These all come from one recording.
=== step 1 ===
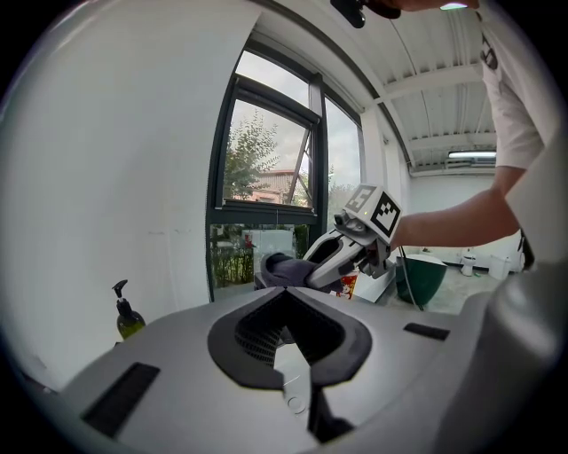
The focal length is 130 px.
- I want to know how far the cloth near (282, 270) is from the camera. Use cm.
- Approximately 19.2 cm.
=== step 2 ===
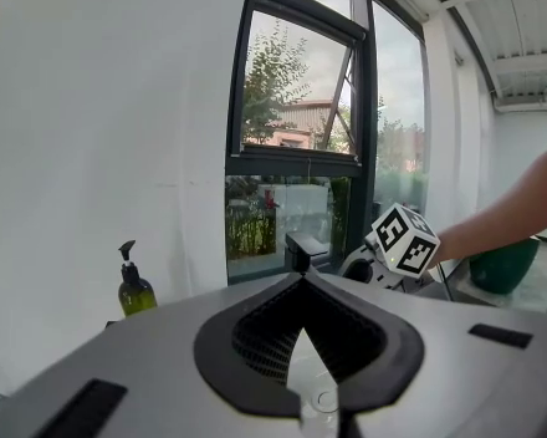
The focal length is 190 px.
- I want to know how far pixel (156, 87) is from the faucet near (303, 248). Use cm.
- Approximately 44.8 cm.
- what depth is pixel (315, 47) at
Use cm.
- Approximately 70.9 cm.
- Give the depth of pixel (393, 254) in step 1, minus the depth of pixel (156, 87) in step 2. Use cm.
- 158.1 cm.
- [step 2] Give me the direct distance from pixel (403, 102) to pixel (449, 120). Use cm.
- Approximately 40.5 cm.
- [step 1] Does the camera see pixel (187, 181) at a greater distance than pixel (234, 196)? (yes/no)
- No.
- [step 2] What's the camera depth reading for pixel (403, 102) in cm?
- Approximately 111.4 cm.
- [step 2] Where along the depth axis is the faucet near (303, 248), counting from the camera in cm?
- Approximately 32.4 cm.
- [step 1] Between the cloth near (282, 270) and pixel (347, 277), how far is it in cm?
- Approximately 35.6 cm.
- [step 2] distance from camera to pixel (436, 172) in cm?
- Approximately 111.2 cm.
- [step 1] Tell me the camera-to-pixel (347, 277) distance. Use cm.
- Approximately 43.6 cm.
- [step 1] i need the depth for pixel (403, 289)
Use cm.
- Approximately 143.7 cm.
